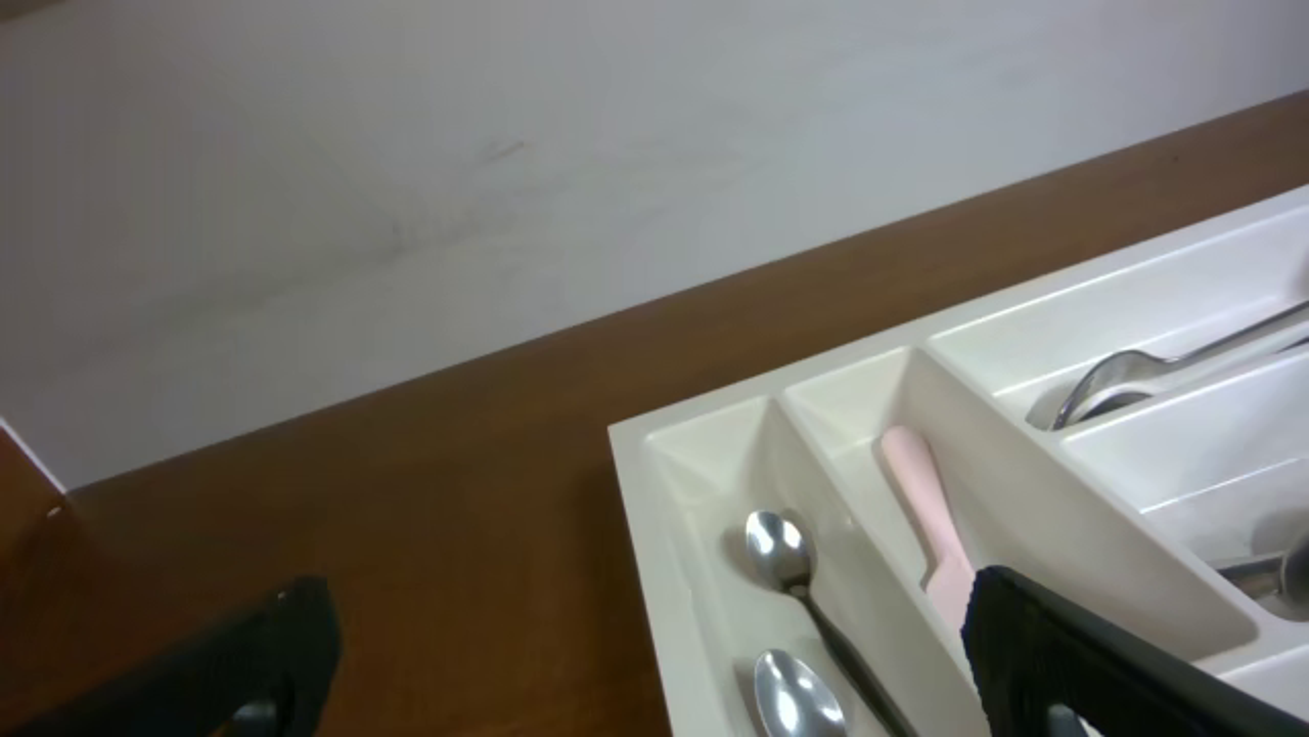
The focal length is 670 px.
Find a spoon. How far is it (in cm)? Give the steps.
Location: (792, 695)
Edges: (755, 692), (831, 692)
Size in pixels = 831 - 755 = 76 px
Physical size ≈ 2.8 cm
Distance from the camera = focal length * physical size / size in pixels = 670 * 2.8 / 76 = 24.7 cm
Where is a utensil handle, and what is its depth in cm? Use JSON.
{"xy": [843, 652], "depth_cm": 26.8}
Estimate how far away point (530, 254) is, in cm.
59.1
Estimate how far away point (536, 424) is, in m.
0.494
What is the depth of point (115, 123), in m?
0.502
